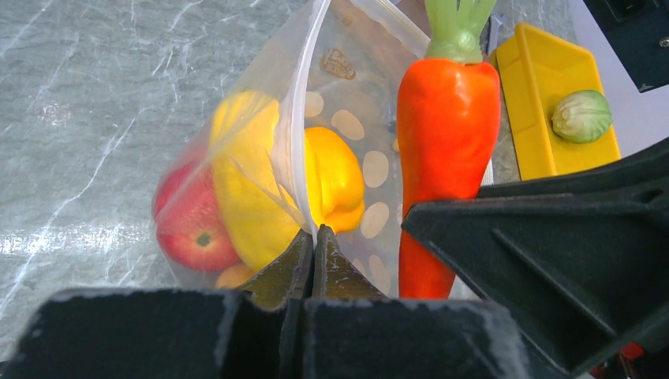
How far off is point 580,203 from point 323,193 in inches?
5.49

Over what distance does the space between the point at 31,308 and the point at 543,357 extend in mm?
333

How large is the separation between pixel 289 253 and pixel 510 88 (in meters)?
0.62

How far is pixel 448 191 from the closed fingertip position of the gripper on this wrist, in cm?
5.7

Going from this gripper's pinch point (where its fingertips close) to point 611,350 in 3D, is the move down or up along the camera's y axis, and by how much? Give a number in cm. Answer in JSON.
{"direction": "down", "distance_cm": 3.2}

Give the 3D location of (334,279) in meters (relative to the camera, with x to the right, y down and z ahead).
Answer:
(0.000, 0.022, 0.086)

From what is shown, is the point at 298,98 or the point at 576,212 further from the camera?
the point at 298,98

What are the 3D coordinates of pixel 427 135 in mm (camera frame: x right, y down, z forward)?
(38, -22, 136)

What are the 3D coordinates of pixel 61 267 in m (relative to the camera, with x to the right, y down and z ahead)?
(-0.217, 0.060, 0.268)

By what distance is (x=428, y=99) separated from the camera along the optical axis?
0.433 ft

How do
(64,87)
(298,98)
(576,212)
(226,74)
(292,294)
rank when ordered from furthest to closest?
1. (226,74)
2. (64,87)
3. (298,98)
4. (576,212)
5. (292,294)

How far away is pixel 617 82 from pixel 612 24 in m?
0.68

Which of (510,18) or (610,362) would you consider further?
(510,18)

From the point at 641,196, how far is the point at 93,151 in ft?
1.19

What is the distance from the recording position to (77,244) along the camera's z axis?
276 millimetres

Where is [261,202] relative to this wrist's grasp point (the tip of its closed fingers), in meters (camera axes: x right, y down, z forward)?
(-0.030, -0.012, 0.021)

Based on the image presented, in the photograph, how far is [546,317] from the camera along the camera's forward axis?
0.409 ft

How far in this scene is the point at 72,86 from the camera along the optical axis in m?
0.30

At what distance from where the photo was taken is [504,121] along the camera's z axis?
23.39 inches

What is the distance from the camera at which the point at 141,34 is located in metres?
0.34

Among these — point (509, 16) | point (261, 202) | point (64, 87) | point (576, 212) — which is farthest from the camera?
point (509, 16)

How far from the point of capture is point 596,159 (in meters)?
0.66

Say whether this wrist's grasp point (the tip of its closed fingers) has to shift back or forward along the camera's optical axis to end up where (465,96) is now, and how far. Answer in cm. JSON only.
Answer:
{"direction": "back", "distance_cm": 2.2}

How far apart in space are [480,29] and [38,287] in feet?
1.11

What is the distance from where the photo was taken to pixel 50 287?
0.26m

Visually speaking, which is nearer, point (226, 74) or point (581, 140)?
point (226, 74)

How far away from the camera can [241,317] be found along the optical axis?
0.124 feet
